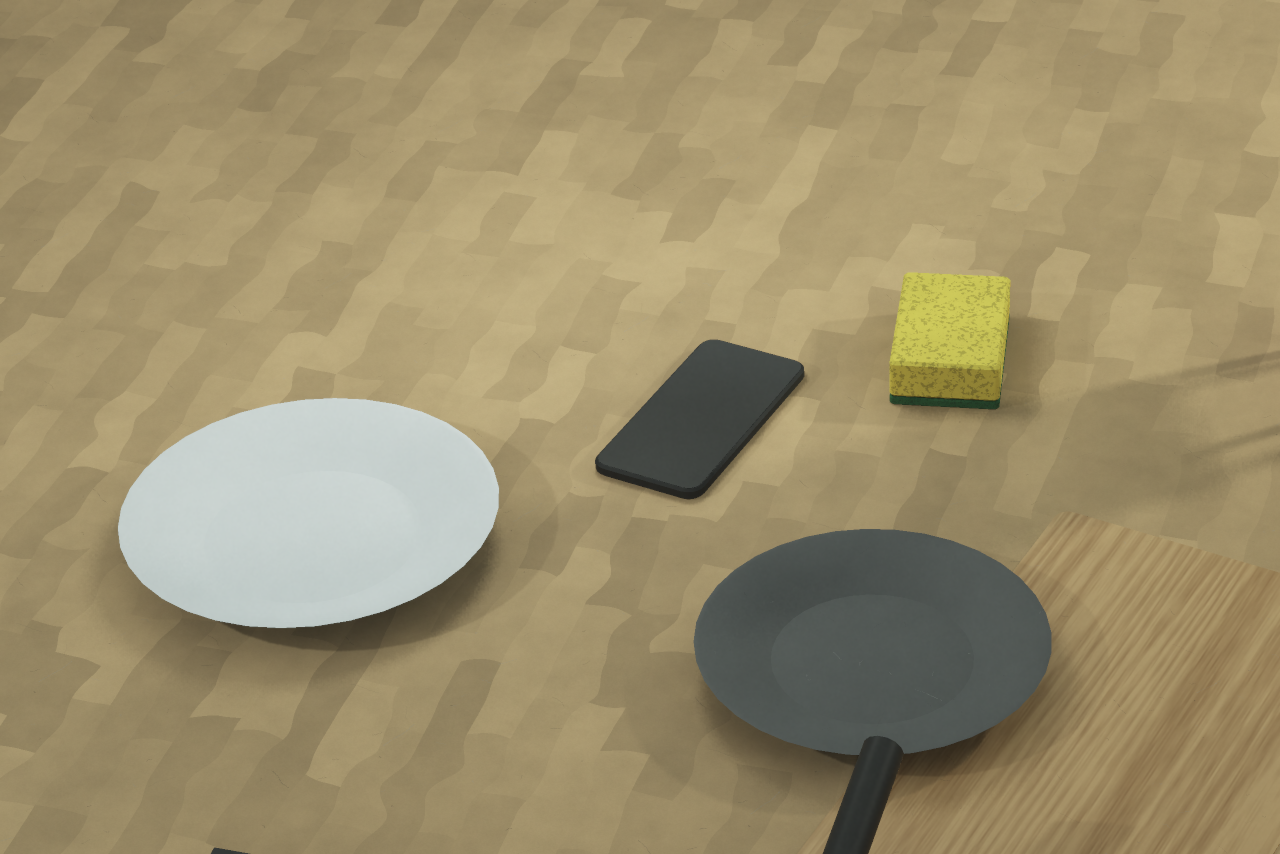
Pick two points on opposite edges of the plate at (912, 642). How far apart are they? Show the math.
True span ≈ 20.0 cm
Endpoints: (694, 642), (1050, 642)
Span in the image = 1050 - 694 = 356 px
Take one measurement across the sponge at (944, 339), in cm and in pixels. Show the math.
True span ≈ 7.0 cm
Endpoints: (894, 337), (1006, 343)
Span in the image = √((1006 - 894)² + (343 - 337)²) = 112 px
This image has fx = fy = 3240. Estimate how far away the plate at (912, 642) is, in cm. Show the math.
Depth = focal length × true span / span in the image = 3240 × 20.0 / 356 = 182.0 cm
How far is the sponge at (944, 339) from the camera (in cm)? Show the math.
Depth = focal length × true span / span in the image = 3240 × 7.0 / 112 = 202.5 cm
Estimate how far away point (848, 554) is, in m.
1.897
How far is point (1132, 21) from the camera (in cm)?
243.5
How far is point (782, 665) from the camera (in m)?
1.833
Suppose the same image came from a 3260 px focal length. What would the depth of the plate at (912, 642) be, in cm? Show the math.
Depth = focal length × true span / span in the image = 3260 × 20.0 / 356 = 183.1 cm
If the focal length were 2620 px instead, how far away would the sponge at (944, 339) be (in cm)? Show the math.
Depth = focal length × true span / span in the image = 2620 × 7.0 / 112 = 163.8 cm
